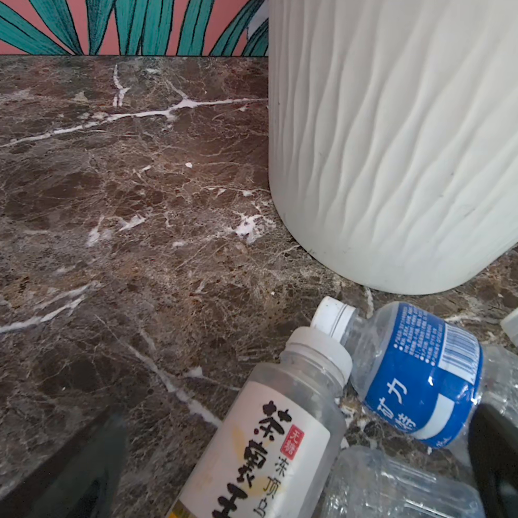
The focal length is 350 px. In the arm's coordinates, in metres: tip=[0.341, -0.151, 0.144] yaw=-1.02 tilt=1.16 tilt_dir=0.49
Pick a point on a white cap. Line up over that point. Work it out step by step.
White cap: pixel (310, 343)
Going straight down, the gripper lands at: (268, 465)
Error right in the image: about 0.022 m
Error up in the image: about 0.055 m
Image right, in the arm's axes = (cos(yaw), sin(yaw)) = (cos(-1.02), sin(-1.02)) = (0.523, -0.852)
Image up, in the arm's axes = (-sin(yaw), cos(yaw)) = (0.852, 0.523)
Move = error right * image right + error up * image up = 0.022 * (0.523, -0.852) + 0.055 * (0.852, 0.523) = (0.058, 0.010) m
New position = tip + move = (0.341, -0.151) + (0.058, 0.010) = (0.399, -0.141) m
Length of the move = sqrt(0.058^2 + 0.010^2) = 0.059 m
Lined up before moving (within 0.02 m)? 0.059 >= 0.02, so no
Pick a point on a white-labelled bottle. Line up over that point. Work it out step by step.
White-labelled bottle: pixel (247, 499)
Going straight down, the gripper lands at: (268, 465)
Error right in the image: about -0.008 m
Error up in the image: about -0.011 m
Image right, in the arm's axes = (cos(yaw), sin(yaw)) = (cos(-1.02), sin(-1.02)) = (0.523, -0.852)
Image up, in the arm's axes = (-sin(yaw), cos(yaw)) = (0.852, 0.523)
Move = error right * image right + error up * image up = -0.008 * (0.523, -0.852) + (-0.011) * (0.852, 0.523) = (-0.014, 0.001) m
New position = tip + move = (0.341, -0.151) + (-0.014, 0.001) = (0.327, -0.150) m
Length of the move = sqrt((-0.014)^2 + 0.001^2) = 0.014 m
Lined up before moving (within 0.02 m)? 0.014 < 0.02, so yes
